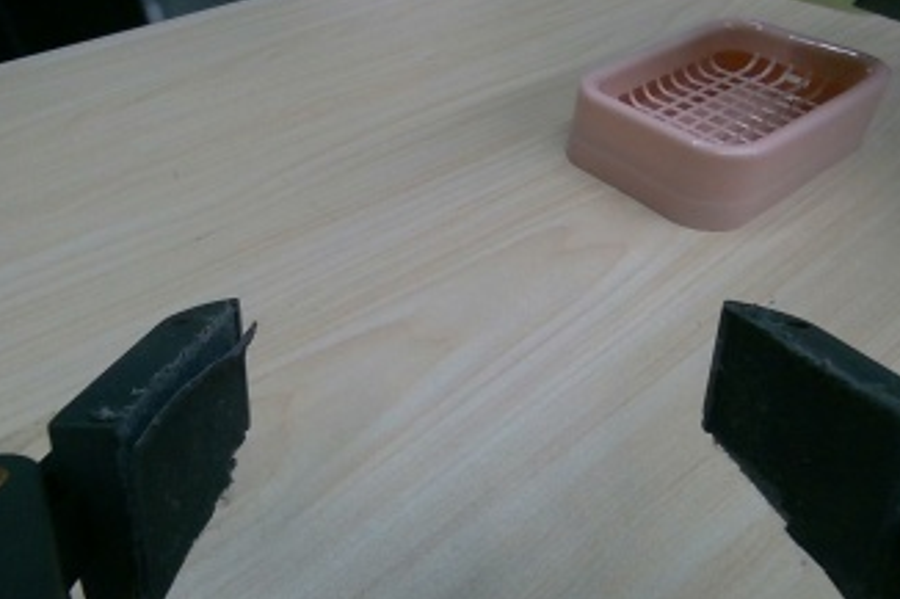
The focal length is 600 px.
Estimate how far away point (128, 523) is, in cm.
6.4
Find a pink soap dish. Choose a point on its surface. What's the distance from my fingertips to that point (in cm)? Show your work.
Where the fingertips would meet: at (476, 335), depth ≈ 11.4 cm
Pink soap dish: at (727, 111), depth ≈ 26.8 cm
Ahead = object depth - fingertip depth = 26.8 - 11.4 = 15.4 cm
Right of the fingertips ≈ 12.6 cm
Down from the fingertips ≈ -9.0 cm
Total distance = √(ahead² + right² + down²) = √(15.4² + 12.6² + (-9.0)²) = 21.8 cm
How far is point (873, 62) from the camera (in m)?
0.259
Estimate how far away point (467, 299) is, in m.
0.213
